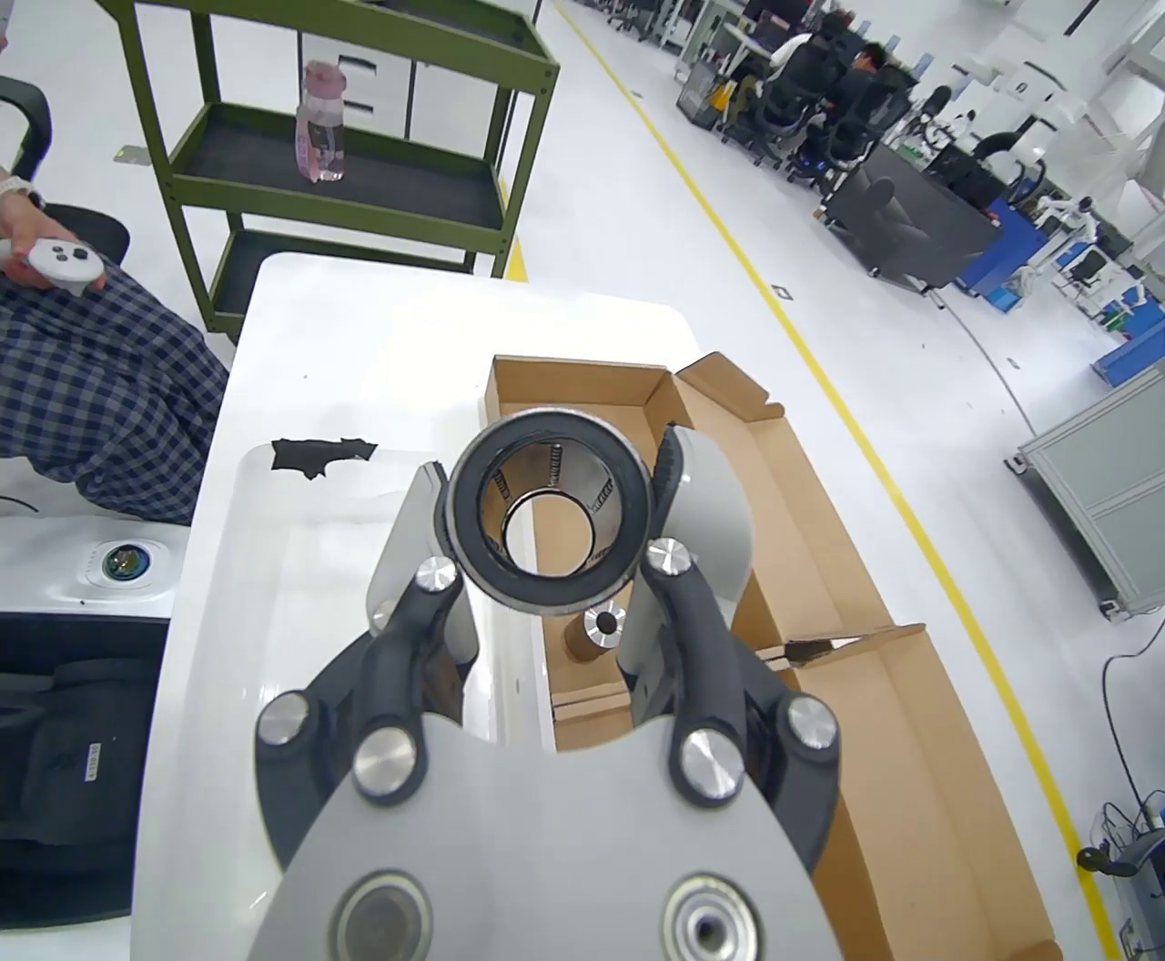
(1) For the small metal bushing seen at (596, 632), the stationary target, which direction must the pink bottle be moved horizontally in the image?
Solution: right
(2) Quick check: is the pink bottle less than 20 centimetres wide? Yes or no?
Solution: yes
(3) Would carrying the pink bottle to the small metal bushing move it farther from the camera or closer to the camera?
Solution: closer
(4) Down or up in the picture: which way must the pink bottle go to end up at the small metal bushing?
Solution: down
